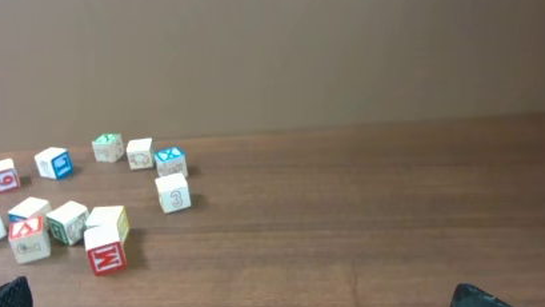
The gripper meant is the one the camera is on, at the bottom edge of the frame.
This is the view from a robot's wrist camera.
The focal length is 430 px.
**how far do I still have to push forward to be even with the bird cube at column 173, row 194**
12.8 inches

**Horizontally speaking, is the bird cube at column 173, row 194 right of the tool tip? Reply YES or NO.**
NO

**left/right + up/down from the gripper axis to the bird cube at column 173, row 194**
left: 2.8 inches and down: 6.5 inches

